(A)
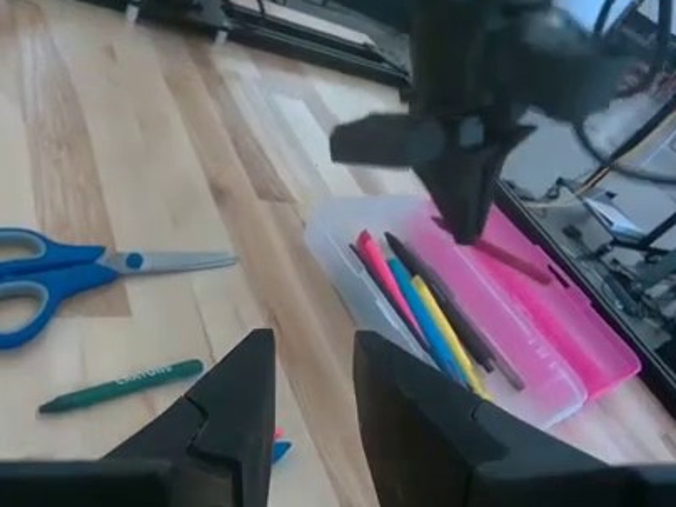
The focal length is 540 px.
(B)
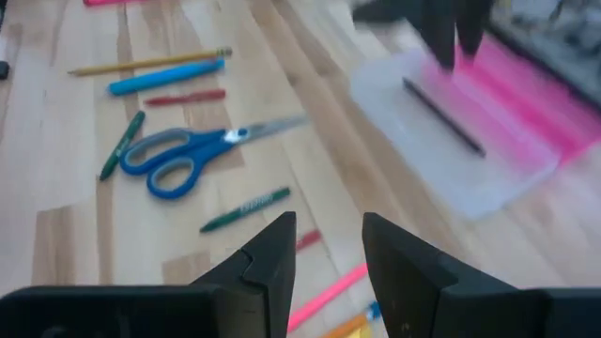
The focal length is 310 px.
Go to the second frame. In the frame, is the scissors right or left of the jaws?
left
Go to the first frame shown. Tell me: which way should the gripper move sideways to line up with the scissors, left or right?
left
